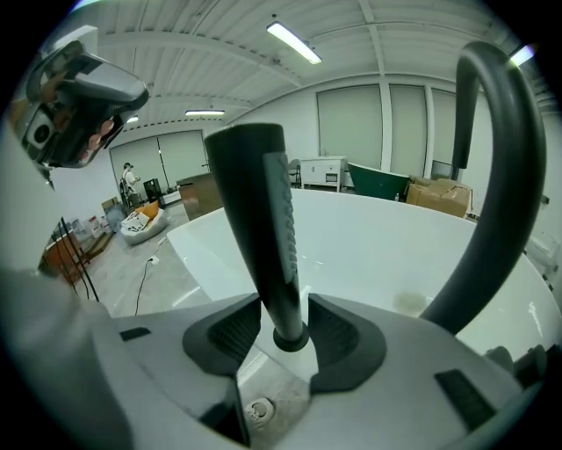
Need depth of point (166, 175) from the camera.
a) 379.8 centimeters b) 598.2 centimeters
a
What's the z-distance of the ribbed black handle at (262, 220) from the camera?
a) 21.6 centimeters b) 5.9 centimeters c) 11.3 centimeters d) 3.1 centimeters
b
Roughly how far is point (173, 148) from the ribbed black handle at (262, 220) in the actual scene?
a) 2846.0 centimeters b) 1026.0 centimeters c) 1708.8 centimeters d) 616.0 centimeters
d
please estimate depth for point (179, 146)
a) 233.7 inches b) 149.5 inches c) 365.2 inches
b
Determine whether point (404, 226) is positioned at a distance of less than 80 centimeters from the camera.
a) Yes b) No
a
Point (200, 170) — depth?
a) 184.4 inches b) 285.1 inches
a
